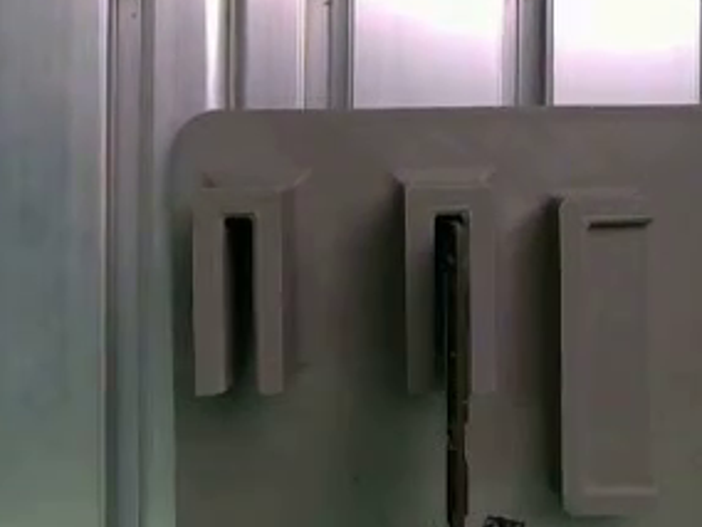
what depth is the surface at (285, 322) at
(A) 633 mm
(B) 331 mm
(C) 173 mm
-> (C)
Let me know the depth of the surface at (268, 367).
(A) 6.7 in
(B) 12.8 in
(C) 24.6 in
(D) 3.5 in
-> (A)
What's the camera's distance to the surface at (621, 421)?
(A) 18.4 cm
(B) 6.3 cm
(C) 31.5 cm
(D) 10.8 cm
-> (A)
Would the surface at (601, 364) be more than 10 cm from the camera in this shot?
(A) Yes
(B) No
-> (A)
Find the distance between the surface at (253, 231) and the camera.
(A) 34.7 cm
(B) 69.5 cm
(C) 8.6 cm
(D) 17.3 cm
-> (D)
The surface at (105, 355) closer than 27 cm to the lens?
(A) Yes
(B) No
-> (A)
